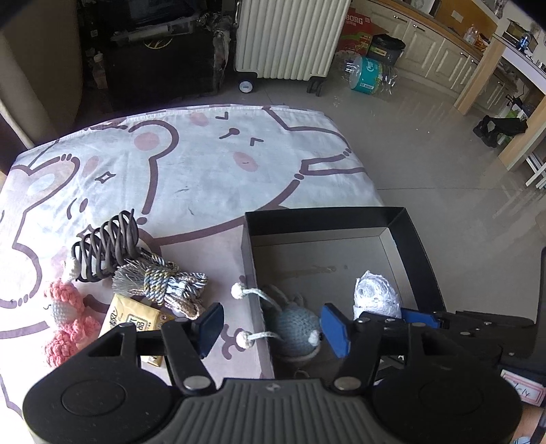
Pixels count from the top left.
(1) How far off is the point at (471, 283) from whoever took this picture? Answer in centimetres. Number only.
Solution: 55.1
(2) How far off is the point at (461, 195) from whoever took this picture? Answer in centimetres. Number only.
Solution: 72.4
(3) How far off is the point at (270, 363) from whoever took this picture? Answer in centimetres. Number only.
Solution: 17.9
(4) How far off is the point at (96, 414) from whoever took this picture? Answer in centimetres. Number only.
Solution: 4.0
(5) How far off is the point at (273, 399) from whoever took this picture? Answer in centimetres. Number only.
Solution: 5.4
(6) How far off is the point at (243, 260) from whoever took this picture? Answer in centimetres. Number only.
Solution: 27.2
